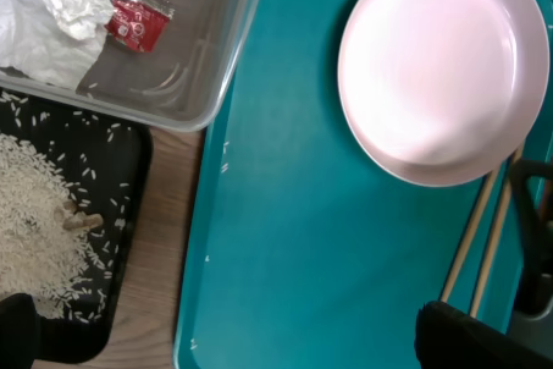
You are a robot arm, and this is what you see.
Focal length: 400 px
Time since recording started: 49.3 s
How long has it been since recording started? 49.3 s
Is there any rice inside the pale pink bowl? No, it's empty.
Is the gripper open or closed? Open.
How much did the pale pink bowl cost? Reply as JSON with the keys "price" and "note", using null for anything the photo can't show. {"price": null, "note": "The bowl's price can't be told from the photo."}
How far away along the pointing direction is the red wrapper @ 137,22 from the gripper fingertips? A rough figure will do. About 21 centimeters
